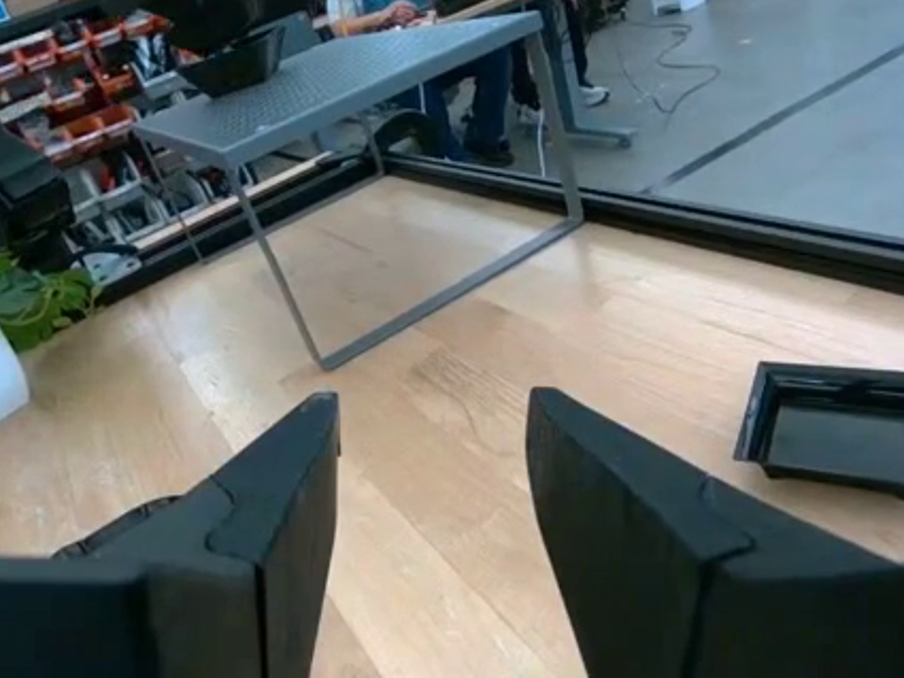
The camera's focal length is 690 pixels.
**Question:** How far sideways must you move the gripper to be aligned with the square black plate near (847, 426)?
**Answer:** 0.179 m to the right

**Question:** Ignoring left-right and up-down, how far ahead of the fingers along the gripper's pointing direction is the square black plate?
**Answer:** 0.136 m

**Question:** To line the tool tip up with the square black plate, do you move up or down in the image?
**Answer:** Down

